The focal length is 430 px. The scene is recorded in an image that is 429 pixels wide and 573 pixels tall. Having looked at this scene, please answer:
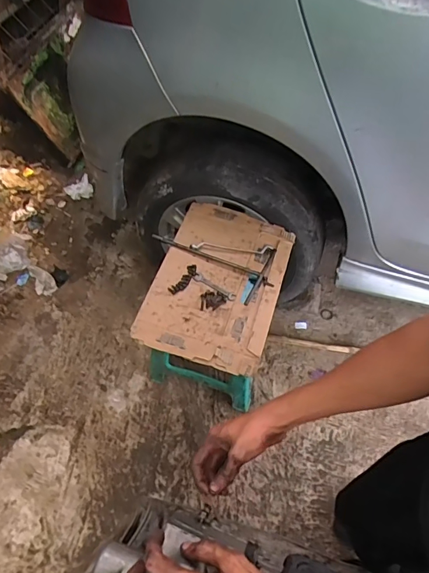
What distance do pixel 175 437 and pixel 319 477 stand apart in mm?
424

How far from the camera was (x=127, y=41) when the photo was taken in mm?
883

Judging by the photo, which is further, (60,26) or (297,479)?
(60,26)

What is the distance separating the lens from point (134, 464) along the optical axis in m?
1.207

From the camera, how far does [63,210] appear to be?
160.8 cm

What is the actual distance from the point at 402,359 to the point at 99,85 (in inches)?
37.96

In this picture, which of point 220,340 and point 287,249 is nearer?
point 220,340

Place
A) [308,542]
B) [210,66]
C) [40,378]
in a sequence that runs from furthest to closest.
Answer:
[40,378]
[308,542]
[210,66]

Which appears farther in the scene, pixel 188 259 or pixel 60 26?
pixel 60 26

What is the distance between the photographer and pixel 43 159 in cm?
166.2

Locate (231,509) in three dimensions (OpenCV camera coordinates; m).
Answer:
(0.046, 0.597, 1.147)

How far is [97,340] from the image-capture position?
1.381m

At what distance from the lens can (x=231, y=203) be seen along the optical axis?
3.648ft

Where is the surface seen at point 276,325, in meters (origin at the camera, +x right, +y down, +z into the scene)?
(0.208, 0.132, 1.438)

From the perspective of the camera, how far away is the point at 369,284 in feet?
3.762

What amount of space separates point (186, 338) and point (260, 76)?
21.27 inches

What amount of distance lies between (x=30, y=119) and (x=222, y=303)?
1.060m

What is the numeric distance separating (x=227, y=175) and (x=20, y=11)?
1175mm

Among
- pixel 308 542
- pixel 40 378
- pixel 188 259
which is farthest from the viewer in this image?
pixel 40 378

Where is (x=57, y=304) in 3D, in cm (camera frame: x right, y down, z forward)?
(-52.1, 5.9, 142.6)

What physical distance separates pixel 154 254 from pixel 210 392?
0.533 metres

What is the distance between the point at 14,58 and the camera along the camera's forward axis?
152.0cm

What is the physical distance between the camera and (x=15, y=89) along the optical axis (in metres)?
1.424
